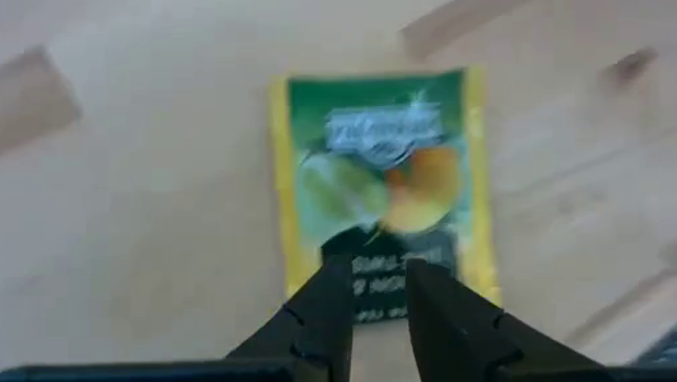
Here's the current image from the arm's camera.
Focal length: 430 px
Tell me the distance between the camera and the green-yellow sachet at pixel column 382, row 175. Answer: The camera is 5.4 inches from the green-yellow sachet at pixel column 382, row 175.
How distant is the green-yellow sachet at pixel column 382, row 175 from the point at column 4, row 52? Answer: Estimated: 4.6 inches.
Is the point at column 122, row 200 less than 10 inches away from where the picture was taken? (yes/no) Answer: yes
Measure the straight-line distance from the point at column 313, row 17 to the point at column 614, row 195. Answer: ~4.6 inches
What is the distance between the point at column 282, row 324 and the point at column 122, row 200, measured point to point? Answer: Best guess: 3.3 inches.
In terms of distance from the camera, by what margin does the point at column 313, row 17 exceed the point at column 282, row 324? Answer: 2.6 inches farther.
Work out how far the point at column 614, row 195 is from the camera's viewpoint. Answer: Depth: 5.7 inches.
